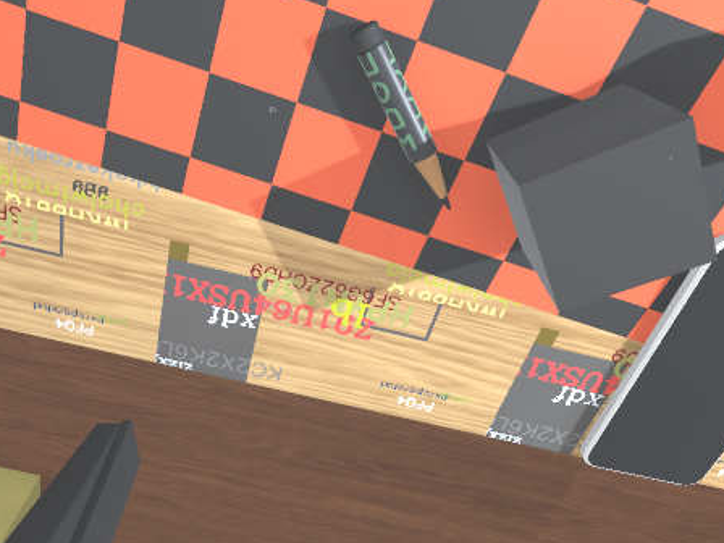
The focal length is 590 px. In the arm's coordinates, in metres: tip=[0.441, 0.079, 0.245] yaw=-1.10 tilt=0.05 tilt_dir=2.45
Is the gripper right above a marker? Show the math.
Marker: pixel (398, 104)
Where the gripper would land: (395, 134)
Offset right in the picture ≈ -0.001 m
Offset up in the picture ≈ 0.016 m
Picture right, in the arm's axes = (cos(yaw), sin(yaw)) = (cos(-1.10), sin(-1.10)) = (0.454, -0.891)
Picture up, in the arm's axes = (-sin(yaw), cos(yaw)) = (0.891, 0.454)
Move = offset right × picture right + offset up × picture up = -0.001 × (0.454, -0.891) + 0.016 × (0.891, 0.454) = (0.014, 0.008) m
Target = tip + move = (0.441, 0.079) + (0.014, 0.008) = (0.455, 0.087) m
Length of the move = √(0.014² + 0.008²) = 0.016 m
Lined up (within 0.02 m)? 0.016 < 0.02, so yes
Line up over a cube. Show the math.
Cube: pixel (606, 194)
Where the gripper would land: (395, 134)
Offset right in the picture ≈ 0.070 m
Offset up in the picture ≈ -0.005 m
Picture right, in the arm's axes = (cos(yaw), sin(yaw)) = (cos(-1.10), sin(-1.10)) = (0.454, -0.891)
Picture up, in the arm's axes = (-sin(yaw), cos(yaw)) = (0.891, 0.454)
Move = offset right × picture right + offset up × picture up = 0.070 × (0.454, -0.891) + (-0.005) × (0.891, 0.454) = (0.027, -0.065) m
Target = tip + move = (0.441, 0.079) + (0.027, -0.065) = (0.468, 0.014) m
Length of the move = √(0.027² + (-0.065)²) = 0.070 m
Lined up before moving (within 0.02 m)? 0.070 ≥ 0.02, so no
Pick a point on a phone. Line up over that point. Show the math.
Phone: pixel (716, 357)
Where the gripper would land: (395, 134)
Offset right in the picture ≈ 0.166 m
Offset up in the picture ≈ -0.109 m
Picture right, in the arm's axes = (cos(yaw), sin(yaw)) = (cos(-1.10), sin(-1.10)) = (0.454, -0.891)
Picture up, in the arm's axes = (-sin(yaw), cos(yaw)) = (0.891, 0.454)
Move = offset right × picture right + offset up × picture up = 0.166 × (0.454, -0.891) + (-0.109) × (0.891, 0.454) = (-0.022, -0.197) m
Target = tip + move = (0.441, 0.079) + (-0.022, -0.197) = (0.419, -0.118) m
Length of the move = √((-0.022)² + (-0.197)²) = 0.198 m
Lined up before moving (within 0.02 m)? 0.198 ≥ 0.02, so no
